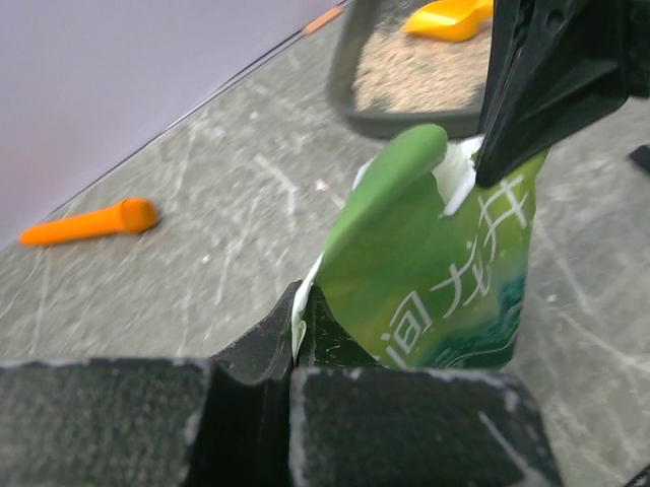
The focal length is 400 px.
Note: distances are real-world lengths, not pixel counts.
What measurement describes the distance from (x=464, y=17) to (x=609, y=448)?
1.709ft

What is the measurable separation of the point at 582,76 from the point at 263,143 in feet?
1.526

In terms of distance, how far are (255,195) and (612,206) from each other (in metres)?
0.418

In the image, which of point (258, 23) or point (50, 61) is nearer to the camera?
point (50, 61)

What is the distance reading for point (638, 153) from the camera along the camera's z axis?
41.8 centimetres

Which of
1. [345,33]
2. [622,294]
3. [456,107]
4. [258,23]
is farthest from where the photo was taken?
[258,23]

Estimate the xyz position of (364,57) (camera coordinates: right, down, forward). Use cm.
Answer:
(6.2, -29.1, 60.9)

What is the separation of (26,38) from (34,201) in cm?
26.0

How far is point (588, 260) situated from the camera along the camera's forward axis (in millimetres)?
385

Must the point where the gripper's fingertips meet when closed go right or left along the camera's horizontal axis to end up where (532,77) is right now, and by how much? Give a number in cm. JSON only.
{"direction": "right", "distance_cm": 10.0}

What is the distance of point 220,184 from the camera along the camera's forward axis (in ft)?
1.892

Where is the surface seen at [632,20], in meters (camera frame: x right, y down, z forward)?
(0.130, -0.095, 0.166)

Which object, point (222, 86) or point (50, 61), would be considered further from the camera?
point (222, 86)

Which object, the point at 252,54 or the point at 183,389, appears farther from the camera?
the point at 252,54

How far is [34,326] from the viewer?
0.548 m

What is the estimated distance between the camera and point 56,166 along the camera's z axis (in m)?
0.637

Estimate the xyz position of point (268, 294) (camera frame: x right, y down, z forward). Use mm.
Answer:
(-64, 57, 467)

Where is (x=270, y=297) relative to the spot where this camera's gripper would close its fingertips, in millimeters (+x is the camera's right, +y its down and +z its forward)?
(-56, 43, 316)

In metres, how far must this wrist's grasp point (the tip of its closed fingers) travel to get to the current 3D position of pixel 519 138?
0.135

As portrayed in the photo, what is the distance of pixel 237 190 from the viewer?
0.562 meters

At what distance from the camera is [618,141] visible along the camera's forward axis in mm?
436

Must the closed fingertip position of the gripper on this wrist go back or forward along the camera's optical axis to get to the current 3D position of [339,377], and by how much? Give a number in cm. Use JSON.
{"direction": "back", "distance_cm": 11.5}

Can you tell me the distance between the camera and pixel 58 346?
51.9cm

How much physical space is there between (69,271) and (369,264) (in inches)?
23.17

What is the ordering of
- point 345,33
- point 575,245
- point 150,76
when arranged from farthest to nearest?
point 150,76
point 345,33
point 575,245

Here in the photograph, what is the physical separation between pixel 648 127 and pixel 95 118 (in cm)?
74.7

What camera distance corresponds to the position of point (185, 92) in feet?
2.224
